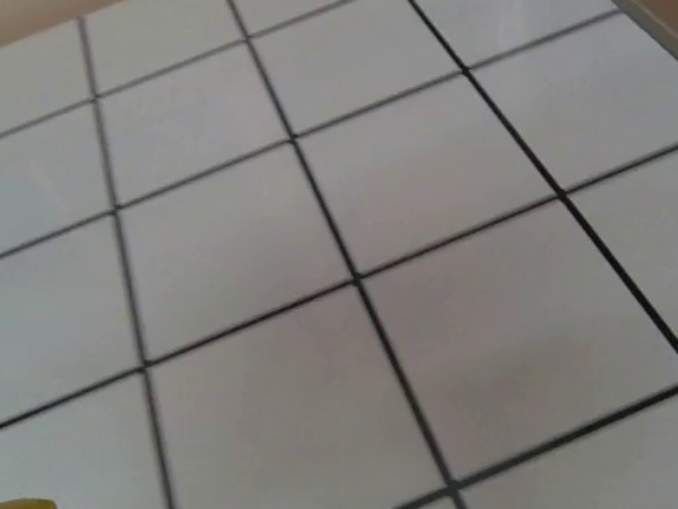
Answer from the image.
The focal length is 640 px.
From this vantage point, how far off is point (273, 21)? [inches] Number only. 16.2
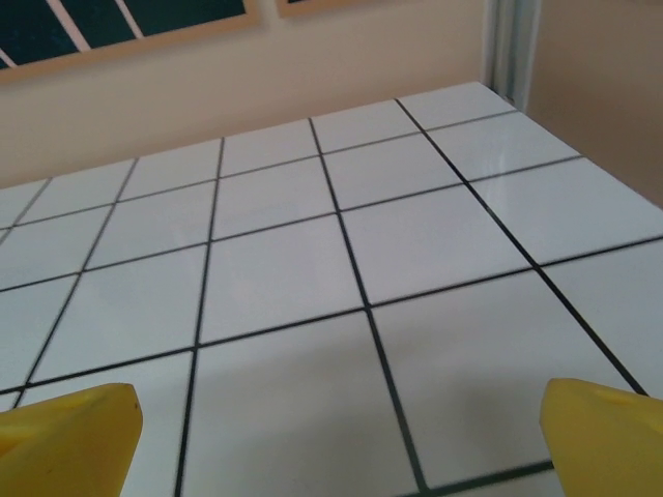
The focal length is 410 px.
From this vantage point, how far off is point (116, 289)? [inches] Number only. 11.2
